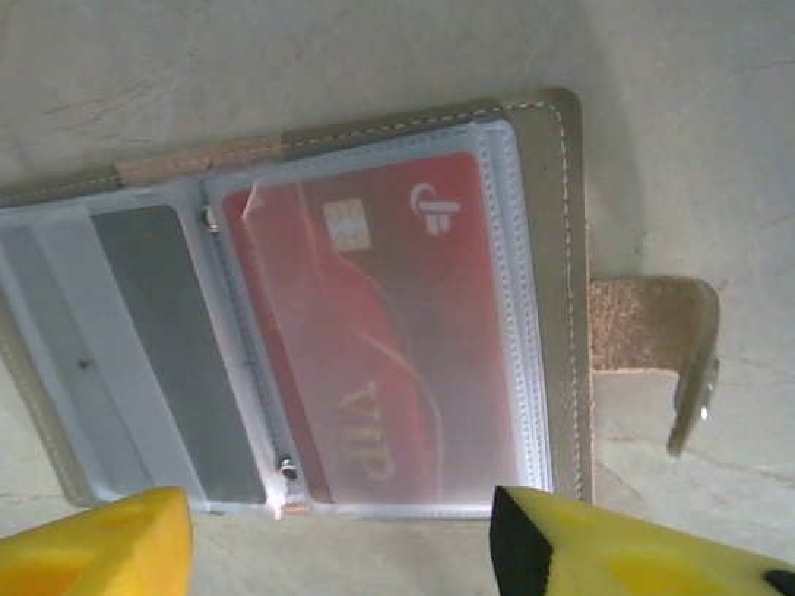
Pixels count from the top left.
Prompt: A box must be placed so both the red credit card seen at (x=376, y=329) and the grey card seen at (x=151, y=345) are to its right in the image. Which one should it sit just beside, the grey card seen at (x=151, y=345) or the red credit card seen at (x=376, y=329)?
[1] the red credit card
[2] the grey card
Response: [2] the grey card

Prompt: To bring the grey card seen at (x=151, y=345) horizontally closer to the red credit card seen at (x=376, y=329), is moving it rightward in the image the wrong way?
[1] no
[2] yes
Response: [1] no

